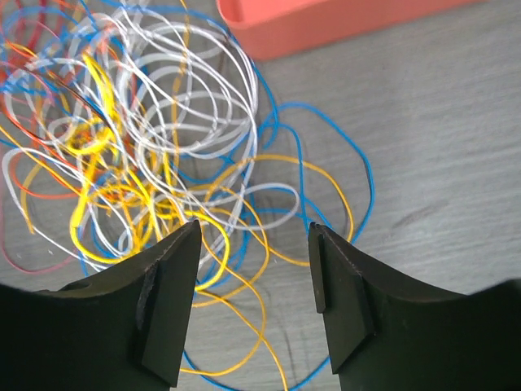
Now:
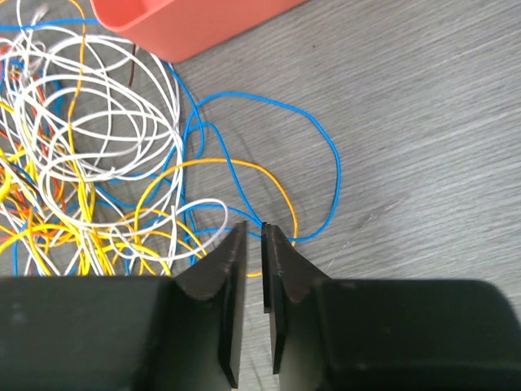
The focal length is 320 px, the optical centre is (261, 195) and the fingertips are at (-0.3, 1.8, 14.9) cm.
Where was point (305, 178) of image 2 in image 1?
[358, 177]
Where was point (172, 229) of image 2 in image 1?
[234, 205]
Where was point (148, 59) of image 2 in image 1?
[236, 53]
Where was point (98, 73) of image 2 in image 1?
[199, 58]
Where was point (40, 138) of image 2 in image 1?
[136, 107]
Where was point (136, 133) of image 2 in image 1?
[214, 115]
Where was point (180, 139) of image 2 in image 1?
[255, 128]
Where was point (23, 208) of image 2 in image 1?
[98, 167]
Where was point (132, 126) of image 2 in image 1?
[212, 107]
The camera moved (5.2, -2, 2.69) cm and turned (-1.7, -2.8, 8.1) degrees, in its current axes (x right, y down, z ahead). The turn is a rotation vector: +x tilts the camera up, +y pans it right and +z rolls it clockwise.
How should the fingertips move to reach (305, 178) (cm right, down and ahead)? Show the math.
In image 1: (358, 177)
Lens distortion: small
Without the rotation = (358, 177) rotated by (1.7, 2.8, -8.1) degrees = (371, 152)
Shift in x = 371 − 305 = 66 px
Pixels from centre = 371 − 261 = 110 px
Depth = (focal length × move right − pixels from centre × move ahead) / shift = (320 × 5.2 − 110 × 2.69) / 66 = (1664 − 295.9) / 66 = 1368.1 / 66 = 20.7 cm
Right of the camera = (x − centre x) × depth / focal length = (305 − 261) × 20.7 / 320 = 2.8 cm
Down from the camera = (y − centre y) × depth / focal length = (178 − 195) × 20.7 / 320 = -1.1 cm
Offset = (right, down, depth) − fingertips = (2.8, -1.1, 20.7) − (-0.3, 1.8, 14.9) = (3.1, -2.9, 5.8) cm
Would closing now pinch that exact spot? no
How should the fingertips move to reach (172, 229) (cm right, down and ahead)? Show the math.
In image 1: (234, 205)
Lens distortion: small
Without the rotation = (234, 205) rotated by (1.7, 2.8, -8.1) degrees = (251, 198)
Shift in x = 251 − 172 = 79 px
Pixels from centre = 251 − 261 = -10 px
Depth = (focal length × move right − pixels from centre × move ahead) / shift = (320 × 5.2 − (-10) × 2.69) / 79 = (1664 − (-26.9)) / 79 = 1690.9 / 79 = 21.4 cm
Right of the camera = (x − centre x) × depth / focal length = (172 − 261) × 21.4 / 320 = -6.0 cm
Down from the camera = (y − centre y) × depth / focal length = (229 − 195) × 21.4 / 320 = 2.3 cm
Offset = (right, down, depth) − fingertips = (-6.0, 2.3, 21.4) − (-0.3, 1.8, 14.9) = (-5.7, 0.5, 6.5) cm
Would closing now pinch that exact spot? no
